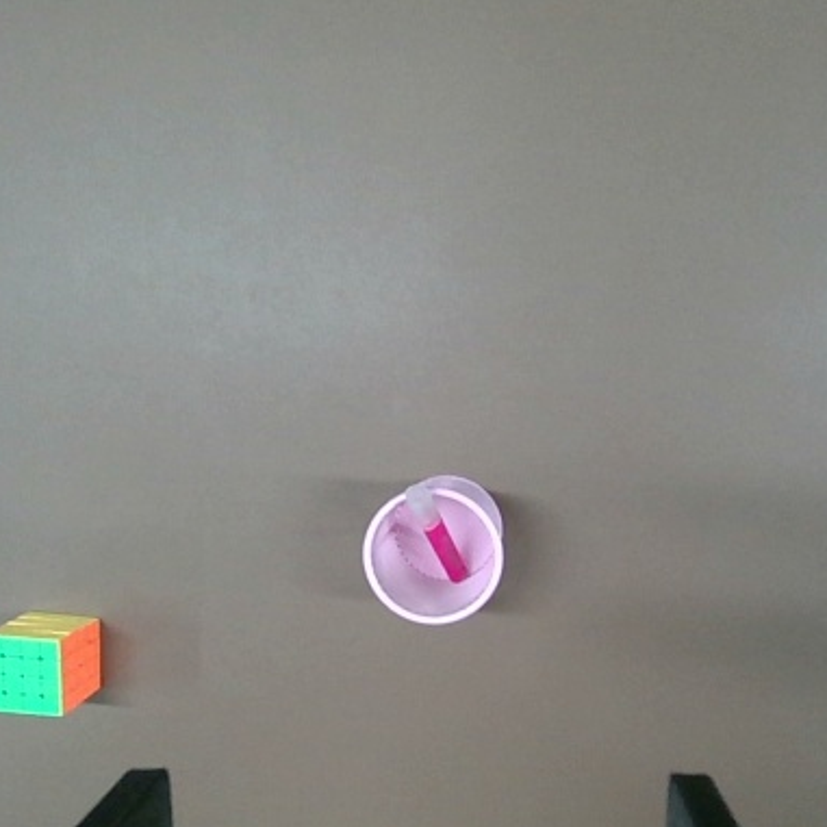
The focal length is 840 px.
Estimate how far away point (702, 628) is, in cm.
63.5
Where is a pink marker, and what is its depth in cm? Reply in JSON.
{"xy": [420, 500], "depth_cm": 52.9}
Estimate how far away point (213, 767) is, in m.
0.678
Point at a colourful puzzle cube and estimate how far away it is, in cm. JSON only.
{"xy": [40, 656], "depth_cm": 61.1}
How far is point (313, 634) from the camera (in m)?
0.656
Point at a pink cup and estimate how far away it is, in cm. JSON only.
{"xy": [406, 574], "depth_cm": 61.4}
